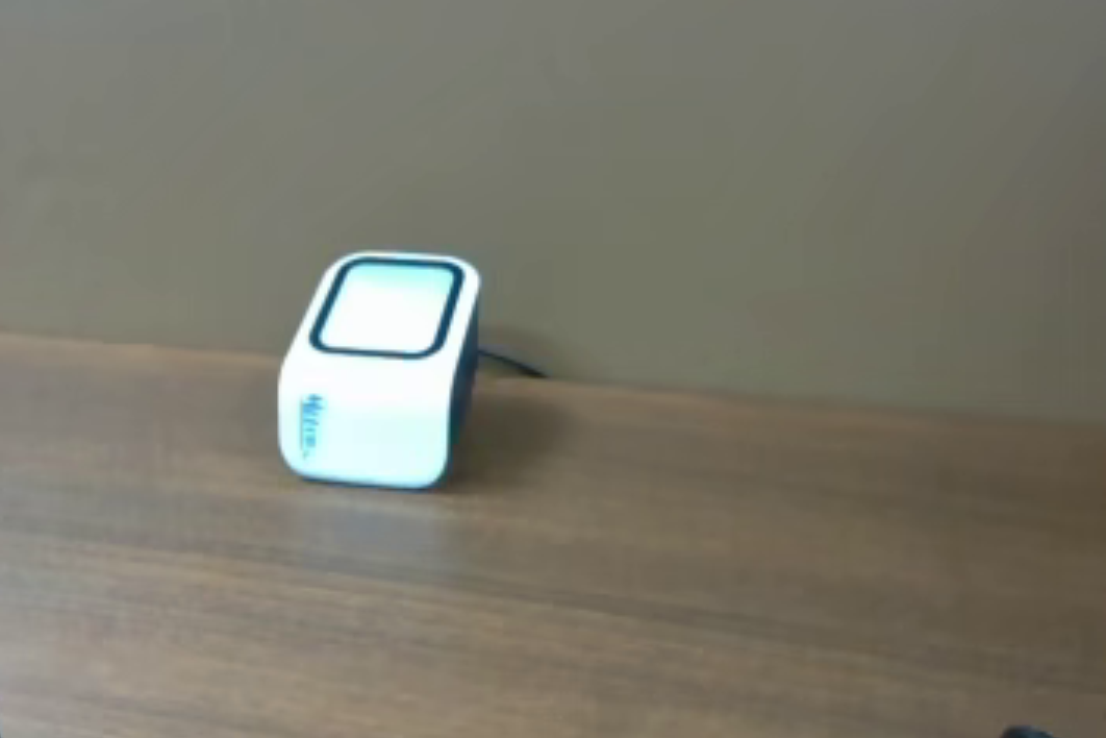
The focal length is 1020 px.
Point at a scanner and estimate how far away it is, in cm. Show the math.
Location: (382, 373)
Opposite edges: (283, 359), (470, 377)
Span in the image = √((470 − 283)² + (377 − 359)²) = 188 px
Physical span ≈ 9.5 cm
Depth = focal length × physical span ÷ span in the image = 1020 × 9.5 ÷ 188 = 51.5 cm
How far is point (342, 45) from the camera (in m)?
0.586
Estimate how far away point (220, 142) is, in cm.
62.7
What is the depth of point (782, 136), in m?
0.556
